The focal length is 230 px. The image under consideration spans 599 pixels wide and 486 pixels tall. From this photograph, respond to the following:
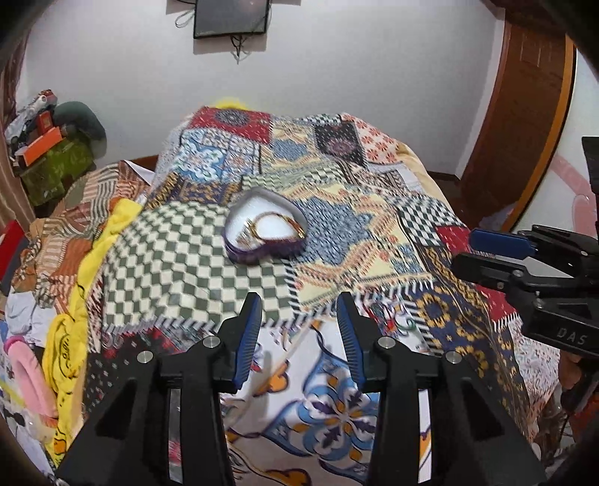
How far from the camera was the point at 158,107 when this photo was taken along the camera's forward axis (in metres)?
1.026

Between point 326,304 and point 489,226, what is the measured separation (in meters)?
1.655

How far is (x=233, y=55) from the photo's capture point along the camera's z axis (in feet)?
3.070

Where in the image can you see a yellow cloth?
(72,317)

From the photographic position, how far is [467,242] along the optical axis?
1.117ft

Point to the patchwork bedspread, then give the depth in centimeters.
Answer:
(374,209), 32.3 centimeters

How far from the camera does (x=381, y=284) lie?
225 mm

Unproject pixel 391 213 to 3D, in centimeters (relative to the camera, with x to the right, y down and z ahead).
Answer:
(13.1, -4.0, 31.1)

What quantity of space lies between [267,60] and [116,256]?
130.0 cm

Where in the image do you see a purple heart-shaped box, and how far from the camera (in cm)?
(261, 255), 26.4 cm

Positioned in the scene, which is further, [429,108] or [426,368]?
[429,108]

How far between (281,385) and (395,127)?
5.819ft

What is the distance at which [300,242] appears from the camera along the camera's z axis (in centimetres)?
26.5

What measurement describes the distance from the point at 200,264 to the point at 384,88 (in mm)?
1590

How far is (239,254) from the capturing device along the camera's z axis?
245mm

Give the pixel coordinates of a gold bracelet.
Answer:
[277,223]

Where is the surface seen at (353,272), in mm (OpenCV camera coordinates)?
(56, 33, 235)

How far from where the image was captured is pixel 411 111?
1.364 meters

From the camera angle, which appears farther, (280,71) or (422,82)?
(422,82)

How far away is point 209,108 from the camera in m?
0.621

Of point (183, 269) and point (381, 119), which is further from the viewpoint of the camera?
point (381, 119)

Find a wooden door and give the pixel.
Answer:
(523, 111)
